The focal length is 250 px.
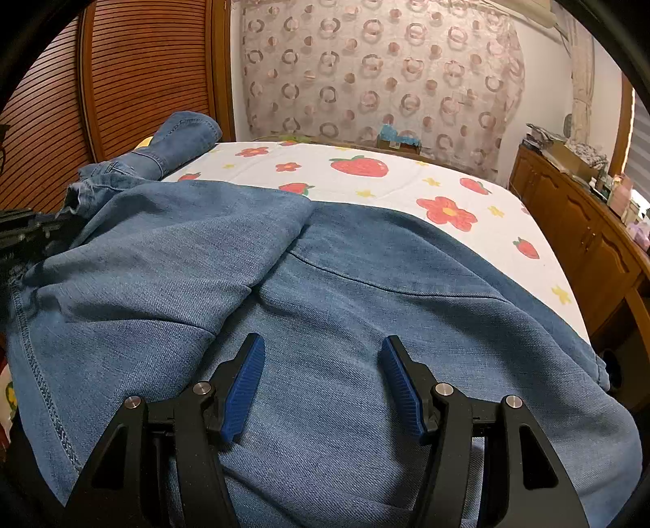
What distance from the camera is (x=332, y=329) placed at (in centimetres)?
12.0

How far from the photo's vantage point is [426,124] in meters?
1.547

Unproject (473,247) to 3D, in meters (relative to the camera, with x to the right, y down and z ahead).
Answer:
(0.135, -0.027, 0.194)

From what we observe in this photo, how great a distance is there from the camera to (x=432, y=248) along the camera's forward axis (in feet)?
0.512

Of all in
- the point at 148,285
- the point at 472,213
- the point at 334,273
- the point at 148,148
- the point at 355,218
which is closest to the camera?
the point at 148,285

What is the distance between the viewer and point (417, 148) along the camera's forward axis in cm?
154.8

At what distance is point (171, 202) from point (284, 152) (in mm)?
234

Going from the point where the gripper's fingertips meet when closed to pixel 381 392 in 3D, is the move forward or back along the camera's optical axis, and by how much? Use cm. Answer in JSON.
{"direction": "back", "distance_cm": 3.2}

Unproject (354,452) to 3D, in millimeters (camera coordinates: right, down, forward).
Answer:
(12, 66, 79)

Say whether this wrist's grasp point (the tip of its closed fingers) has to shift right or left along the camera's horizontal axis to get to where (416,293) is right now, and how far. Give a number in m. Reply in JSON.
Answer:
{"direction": "right", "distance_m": 0.052}

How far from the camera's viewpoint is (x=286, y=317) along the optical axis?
12.6 centimetres

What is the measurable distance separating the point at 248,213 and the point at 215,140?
35.1 centimetres

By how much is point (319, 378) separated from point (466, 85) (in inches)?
83.18

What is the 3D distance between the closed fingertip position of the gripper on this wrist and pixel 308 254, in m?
0.061

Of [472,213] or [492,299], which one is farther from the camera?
[472,213]

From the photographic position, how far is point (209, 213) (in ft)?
0.528

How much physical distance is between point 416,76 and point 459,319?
2.022m

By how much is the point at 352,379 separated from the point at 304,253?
3.43 inches

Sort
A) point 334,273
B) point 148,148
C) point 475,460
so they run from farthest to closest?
point 148,148 → point 334,273 → point 475,460

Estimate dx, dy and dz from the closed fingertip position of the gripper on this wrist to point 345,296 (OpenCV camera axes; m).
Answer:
(0.012, -0.026, 0.009)

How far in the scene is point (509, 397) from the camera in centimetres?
6.0

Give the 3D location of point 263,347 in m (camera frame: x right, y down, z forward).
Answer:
(-0.027, 0.031, 0.108)

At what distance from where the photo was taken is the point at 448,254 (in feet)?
0.507

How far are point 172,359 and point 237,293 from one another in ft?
0.149

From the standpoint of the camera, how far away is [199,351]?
9.5 centimetres

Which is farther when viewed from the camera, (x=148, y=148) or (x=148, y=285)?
(x=148, y=148)
